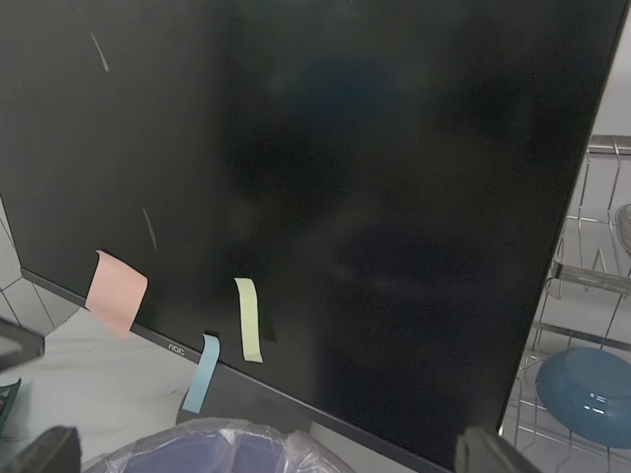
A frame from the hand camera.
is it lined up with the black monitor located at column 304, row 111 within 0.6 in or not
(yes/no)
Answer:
no
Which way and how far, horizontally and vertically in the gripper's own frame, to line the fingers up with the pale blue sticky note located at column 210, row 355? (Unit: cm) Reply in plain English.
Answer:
The alignment correction needed for the pale blue sticky note located at column 210, row 355 in the end effector's frame is 6.4 cm to the left and 20.1 cm down.
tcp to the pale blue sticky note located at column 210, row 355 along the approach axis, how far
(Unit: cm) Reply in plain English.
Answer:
Measured along the approach axis, the fingertips are short of the pale blue sticky note located at column 210, row 355 by 23.7 cm.
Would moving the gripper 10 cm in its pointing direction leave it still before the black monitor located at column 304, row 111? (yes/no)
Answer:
yes
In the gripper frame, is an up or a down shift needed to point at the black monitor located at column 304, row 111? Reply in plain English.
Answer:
For pointing at the black monitor located at column 304, row 111, the required vertical shift in the gripper's own frame is up.
